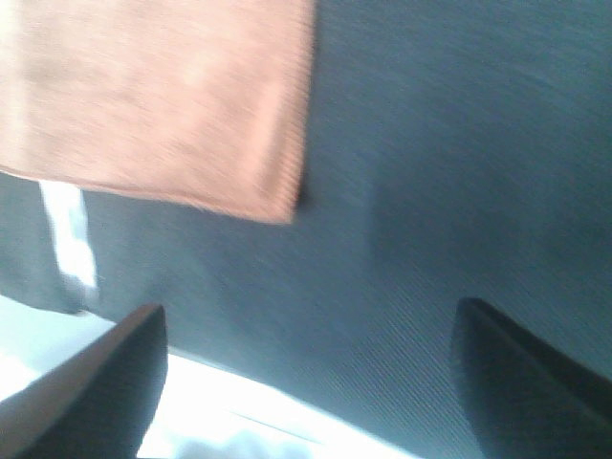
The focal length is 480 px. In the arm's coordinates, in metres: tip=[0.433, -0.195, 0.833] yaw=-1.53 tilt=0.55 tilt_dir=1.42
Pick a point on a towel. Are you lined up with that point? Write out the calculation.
Towel: pixel (173, 100)
Spot straight below the gripper: (399, 254)
Error right in the picture ≈ -0.113 m
Error up in the picture ≈ 0.053 m
Picture right, in the arm's axes = (cos(yaw), sin(yaw)) = (cos(-1.53), sin(-1.53)) = (0.041, -0.999)
Picture up, in the arm's axes = (-sin(yaw), cos(yaw)) = (0.999, 0.041)
Move = error right × picture right + error up × picture up = -0.113 × (0.041, -0.999) + 0.053 × (0.999, 0.041) = (0.048, 0.115) m
New position = tip + move = (0.433, -0.195) + (0.048, 0.115) = (0.481, -0.080) m
Distance to move = √(0.048² + 0.115²) = 0.125 m
Lined up (within 0.02 m)? 0.125 ≥ 0.02, so no
